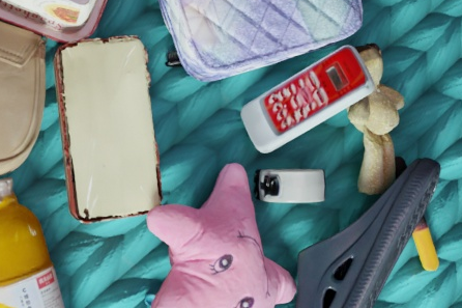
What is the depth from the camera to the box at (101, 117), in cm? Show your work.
Edge pixels: (97, 38), (117, 219)
True size across the line of sight ≈ 17.0 cm
Size in pixels = √((117 − 97)² + (219 − 38)²) = 182 px
Focal length ≈ 950 px
Distance = focal length × true size ÷ size in pixels = 950 × 17.0 ÷ 182 = 88.7 cm
